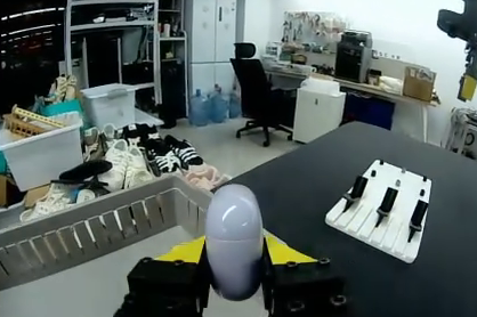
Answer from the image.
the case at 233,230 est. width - 2.4 centimetres.
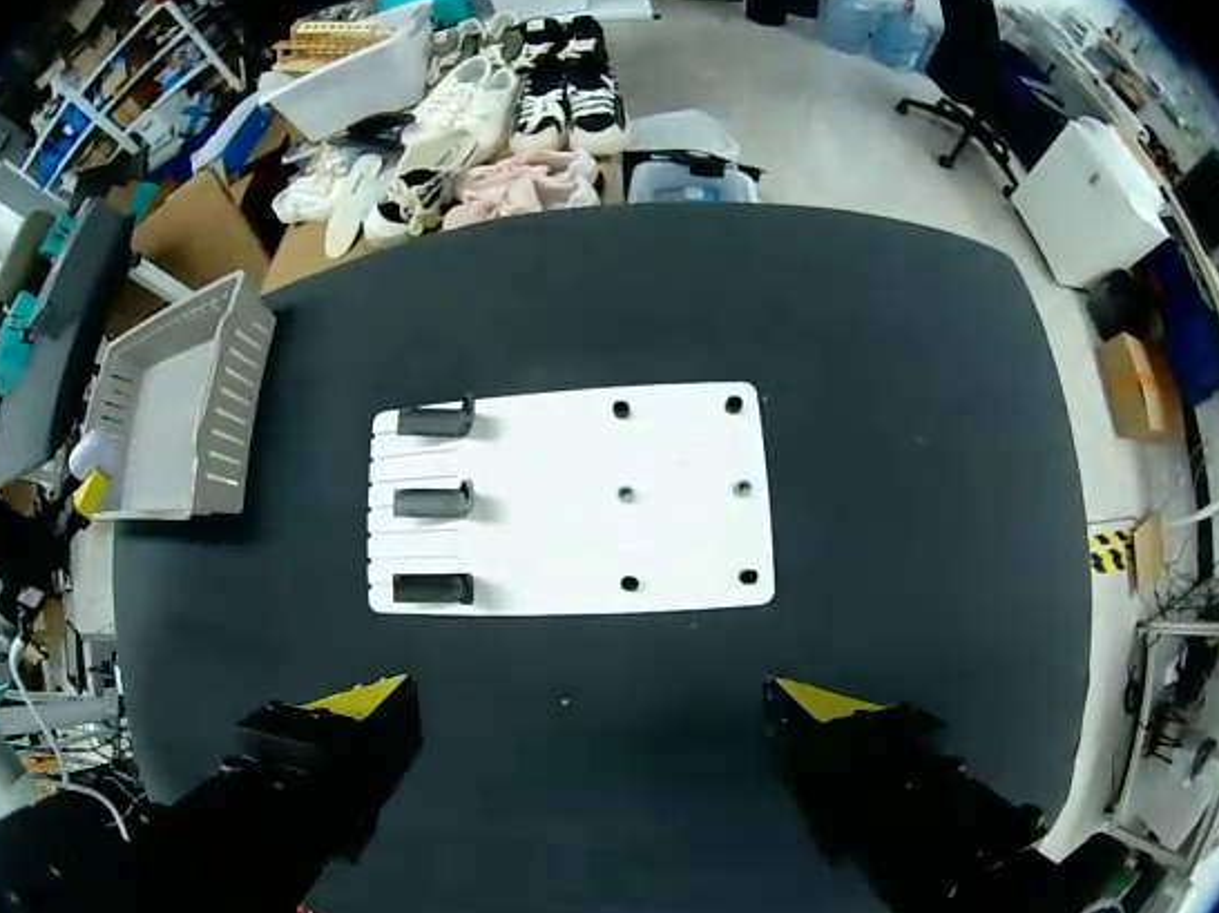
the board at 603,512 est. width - 16.0 centimetres.
